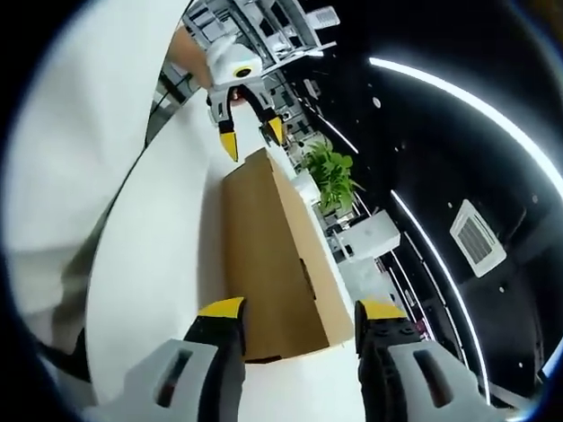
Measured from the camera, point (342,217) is 17.5 ft away.
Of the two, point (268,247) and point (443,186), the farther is point (443,186).
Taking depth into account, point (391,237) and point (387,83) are 13.5 ft apart.
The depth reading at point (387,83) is 6.9 ft.
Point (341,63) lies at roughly 9.3 ft from the camera.
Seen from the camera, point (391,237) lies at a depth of 15.5 ft.
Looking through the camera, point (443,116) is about 4.8 ft away.
